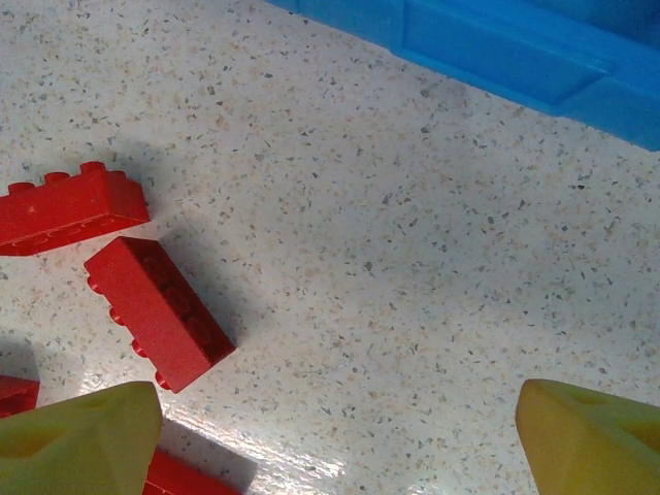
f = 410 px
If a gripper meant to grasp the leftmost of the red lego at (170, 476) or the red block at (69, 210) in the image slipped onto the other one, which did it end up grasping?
The red lego.

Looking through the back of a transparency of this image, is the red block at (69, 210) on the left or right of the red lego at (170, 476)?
Right.

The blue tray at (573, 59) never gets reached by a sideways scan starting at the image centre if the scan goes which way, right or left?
Left.

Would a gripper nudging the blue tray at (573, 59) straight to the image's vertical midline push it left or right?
Left.

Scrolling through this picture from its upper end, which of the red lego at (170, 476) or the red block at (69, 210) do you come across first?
The red block.

